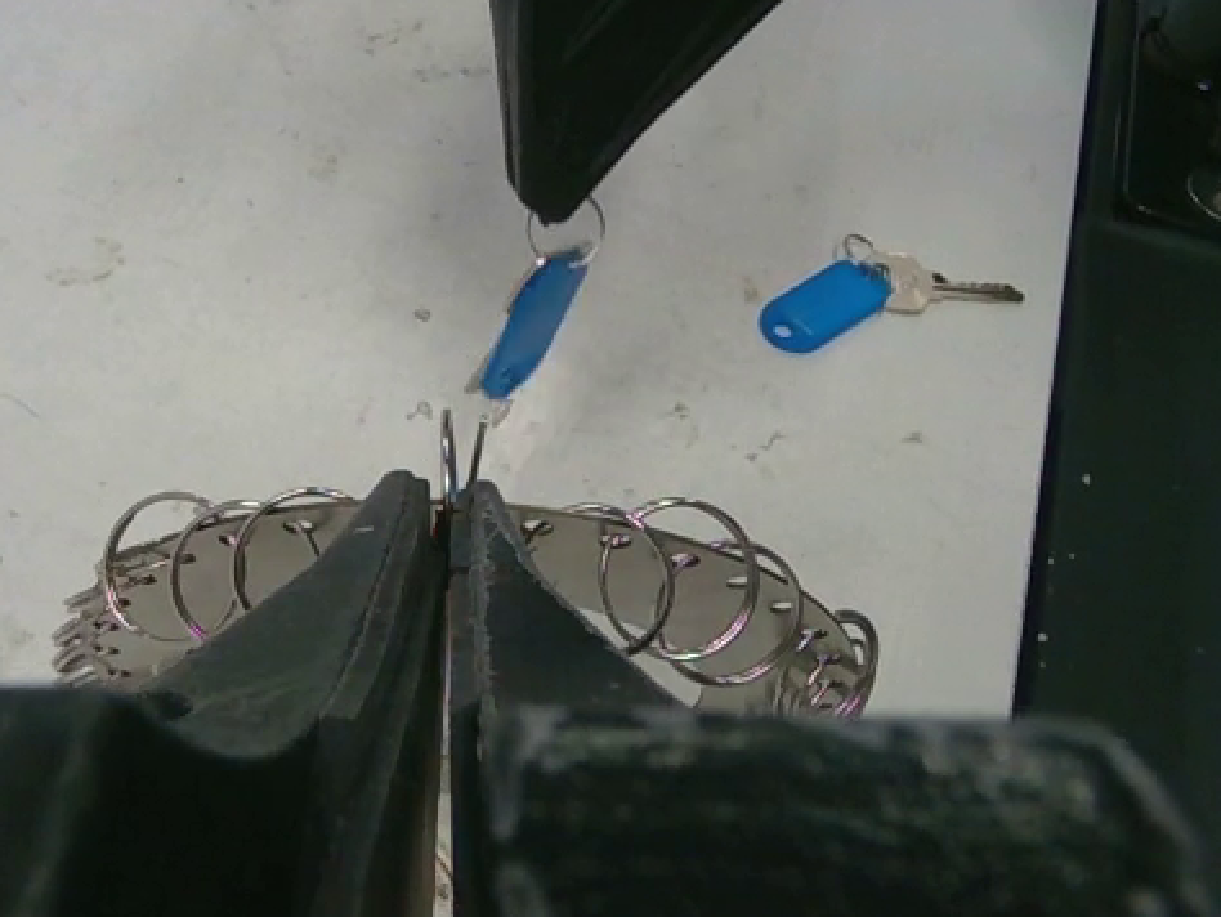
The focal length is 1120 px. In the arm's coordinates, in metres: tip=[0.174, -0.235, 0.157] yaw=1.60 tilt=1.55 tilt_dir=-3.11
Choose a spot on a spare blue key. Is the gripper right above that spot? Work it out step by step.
Spare blue key: at (828, 305)
Where the gripper would land: (435, 824)
Error right in the image ≈ 0.120 m
Error up in the image ≈ 0.163 m
Image right, in the arm's axes = (cos(yaw), sin(yaw)) = (cos(1.60), sin(1.60)) = (-0.029, 1.000)
Image up, in the arm's axes = (-sin(yaw), cos(yaw)) = (-1.000, -0.029)
Move = error right × image right + error up × image up = 0.120 × (-0.029, 1.000) + 0.163 × (-1.000, -0.029) = (-0.166, 0.115) m
Goal = tip + move = (0.174, -0.235) + (-0.166, 0.115) = (0.008, -0.120) m
Length of the move = √((-0.166)² + 0.115²) = 0.202 m
Lined up (within 0.02 m)? 0.202 ≥ 0.02, so no
